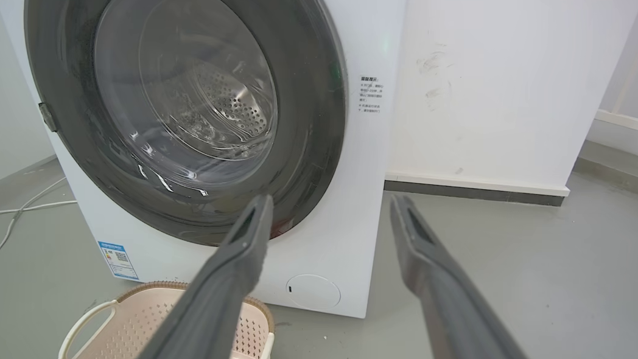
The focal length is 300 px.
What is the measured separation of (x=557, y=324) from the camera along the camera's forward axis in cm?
64.8

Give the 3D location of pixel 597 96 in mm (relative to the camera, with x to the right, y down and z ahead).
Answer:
(841, -253, 872)

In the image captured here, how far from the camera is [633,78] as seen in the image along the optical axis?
1.235 m

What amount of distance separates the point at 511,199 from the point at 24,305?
1.466 metres

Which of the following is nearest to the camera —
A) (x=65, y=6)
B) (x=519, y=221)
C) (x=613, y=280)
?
(x=65, y=6)

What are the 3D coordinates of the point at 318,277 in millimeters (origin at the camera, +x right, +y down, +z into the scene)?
(-2, 196, 595)

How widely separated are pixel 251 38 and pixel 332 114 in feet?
0.563

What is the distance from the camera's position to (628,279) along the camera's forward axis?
74.9 centimetres

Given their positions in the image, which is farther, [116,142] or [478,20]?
[478,20]

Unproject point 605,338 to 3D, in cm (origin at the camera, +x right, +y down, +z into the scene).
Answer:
(63.0, 34.9, 61.1)

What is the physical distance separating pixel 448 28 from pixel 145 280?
3.460 ft

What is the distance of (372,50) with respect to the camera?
0.378 m

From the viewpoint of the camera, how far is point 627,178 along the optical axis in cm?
119.5

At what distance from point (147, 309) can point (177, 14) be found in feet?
1.707

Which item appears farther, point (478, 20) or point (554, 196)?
point (554, 196)

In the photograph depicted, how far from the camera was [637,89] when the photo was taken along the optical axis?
48.71 inches

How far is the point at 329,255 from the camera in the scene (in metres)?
0.561

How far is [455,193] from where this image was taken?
109.1 cm

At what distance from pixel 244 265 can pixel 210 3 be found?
43.4cm

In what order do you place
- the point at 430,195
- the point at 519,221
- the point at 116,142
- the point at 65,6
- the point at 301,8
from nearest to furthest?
the point at 301,8 < the point at 65,6 < the point at 116,142 < the point at 519,221 < the point at 430,195

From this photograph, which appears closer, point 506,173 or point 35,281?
point 35,281

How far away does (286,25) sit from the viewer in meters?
0.340

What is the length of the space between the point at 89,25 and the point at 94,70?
0.235ft
